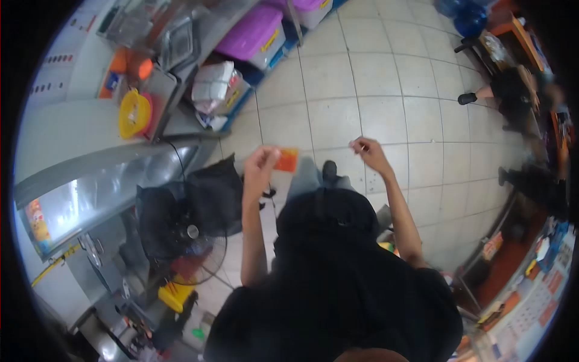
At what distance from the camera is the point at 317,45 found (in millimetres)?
1200

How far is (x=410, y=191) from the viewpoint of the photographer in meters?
1.476

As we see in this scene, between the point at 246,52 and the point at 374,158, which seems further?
the point at 246,52

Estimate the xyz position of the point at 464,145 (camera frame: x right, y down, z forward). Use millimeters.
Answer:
(1701, -443, 1294)

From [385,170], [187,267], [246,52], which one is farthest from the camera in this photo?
[187,267]

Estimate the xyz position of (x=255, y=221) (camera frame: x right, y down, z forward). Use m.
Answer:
(-0.101, 0.076, 0.416)

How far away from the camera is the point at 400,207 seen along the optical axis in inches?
16.70

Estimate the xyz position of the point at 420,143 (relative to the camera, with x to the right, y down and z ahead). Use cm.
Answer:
(107.1, -39.2, 134.6)

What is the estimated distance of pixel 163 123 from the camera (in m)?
0.672

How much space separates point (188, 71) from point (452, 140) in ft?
6.916

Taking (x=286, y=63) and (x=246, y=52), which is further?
(x=286, y=63)

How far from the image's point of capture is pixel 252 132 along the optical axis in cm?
146.6

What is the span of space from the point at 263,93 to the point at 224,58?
0.496m

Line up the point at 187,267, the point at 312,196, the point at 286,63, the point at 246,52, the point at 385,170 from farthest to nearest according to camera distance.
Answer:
1. the point at 187,267
2. the point at 286,63
3. the point at 246,52
4. the point at 312,196
5. the point at 385,170

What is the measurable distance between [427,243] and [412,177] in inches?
35.28

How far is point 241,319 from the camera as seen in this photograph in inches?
16.39

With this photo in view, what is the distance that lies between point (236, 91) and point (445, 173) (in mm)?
1973

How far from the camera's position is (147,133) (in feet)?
2.128

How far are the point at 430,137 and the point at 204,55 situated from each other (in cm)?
175.3

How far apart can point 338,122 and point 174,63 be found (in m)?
1.206

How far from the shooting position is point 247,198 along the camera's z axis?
0.400 m

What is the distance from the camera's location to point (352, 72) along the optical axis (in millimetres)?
1243
